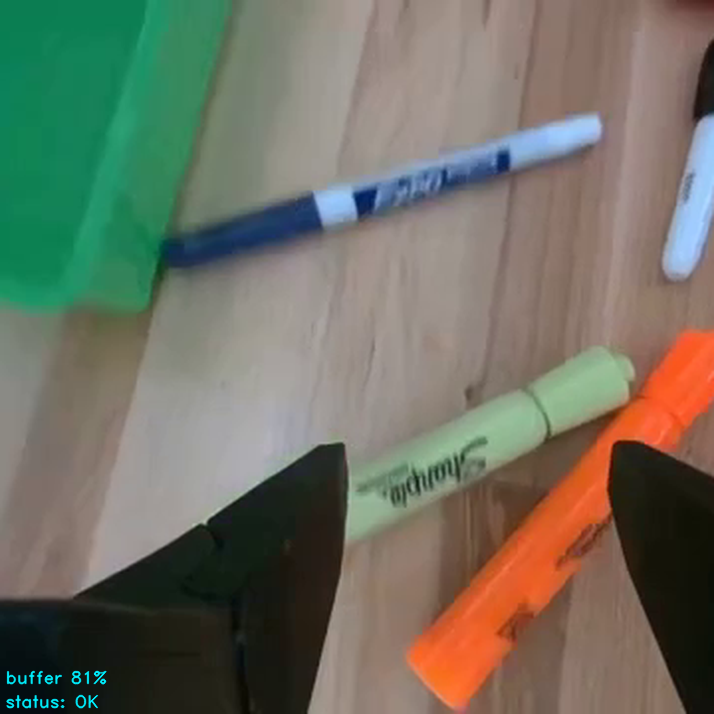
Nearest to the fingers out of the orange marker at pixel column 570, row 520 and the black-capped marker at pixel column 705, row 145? the orange marker
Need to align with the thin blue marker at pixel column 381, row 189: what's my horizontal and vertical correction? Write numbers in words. left: two centimetres, up: four centimetres
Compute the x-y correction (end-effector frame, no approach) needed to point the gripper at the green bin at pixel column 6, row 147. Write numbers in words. left: fourteen centimetres, up: five centimetres
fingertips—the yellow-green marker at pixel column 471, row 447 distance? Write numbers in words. six centimetres
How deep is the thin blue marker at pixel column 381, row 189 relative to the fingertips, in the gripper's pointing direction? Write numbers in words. ten centimetres
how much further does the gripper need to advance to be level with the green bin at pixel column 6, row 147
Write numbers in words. eleven centimetres
